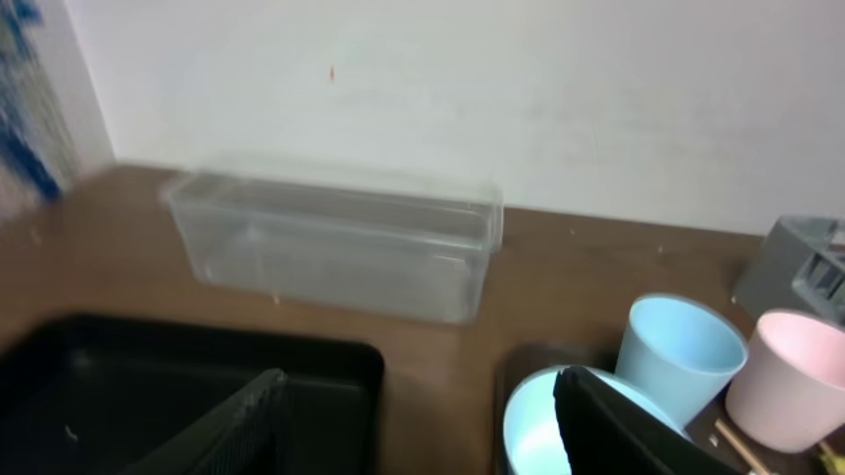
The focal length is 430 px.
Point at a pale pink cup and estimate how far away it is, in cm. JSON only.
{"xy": [784, 404], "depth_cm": 29.7}
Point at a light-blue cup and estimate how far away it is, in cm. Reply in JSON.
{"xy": [684, 350], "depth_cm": 33.9}
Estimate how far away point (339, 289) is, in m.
0.419
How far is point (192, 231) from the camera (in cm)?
40.7
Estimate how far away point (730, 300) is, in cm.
49.1
